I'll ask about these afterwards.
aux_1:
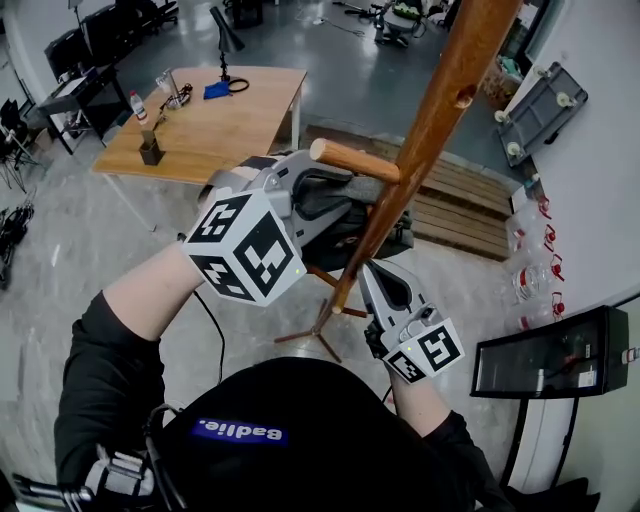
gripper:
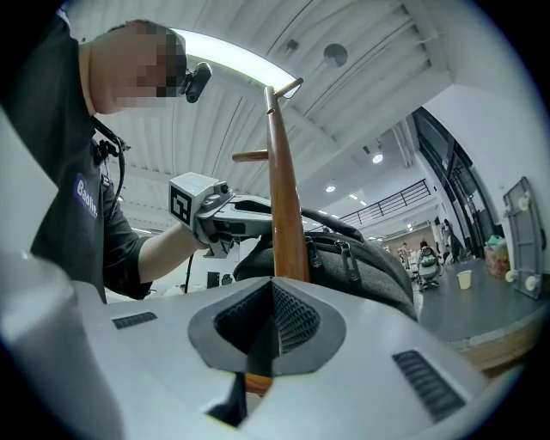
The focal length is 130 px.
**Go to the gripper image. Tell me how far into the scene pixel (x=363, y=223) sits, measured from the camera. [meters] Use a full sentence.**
Pixel (x=363, y=223) sits 5.17 m from the camera.

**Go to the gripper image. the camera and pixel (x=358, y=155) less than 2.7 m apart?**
No.

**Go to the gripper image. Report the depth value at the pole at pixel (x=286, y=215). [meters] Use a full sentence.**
The pole at pixel (x=286, y=215) lies at roughly 0.13 m from the camera.

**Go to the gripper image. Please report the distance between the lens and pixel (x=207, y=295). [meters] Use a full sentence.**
Along the camera's viewing axis, pixel (x=207, y=295) is 0.07 m out.

